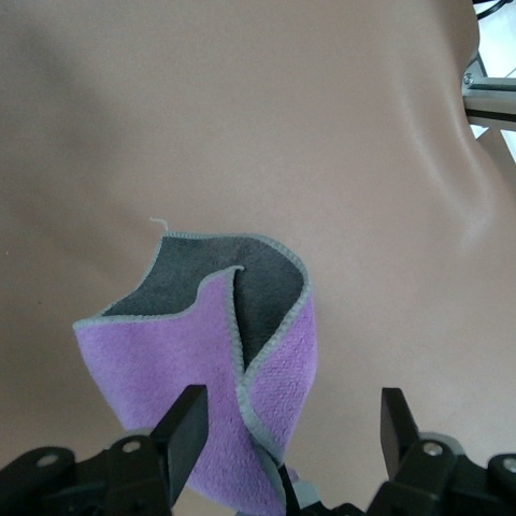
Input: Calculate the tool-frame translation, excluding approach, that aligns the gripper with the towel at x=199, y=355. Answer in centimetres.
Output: 4.3 cm left and 2.0 cm up
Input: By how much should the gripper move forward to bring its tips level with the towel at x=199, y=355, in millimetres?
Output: 19 mm
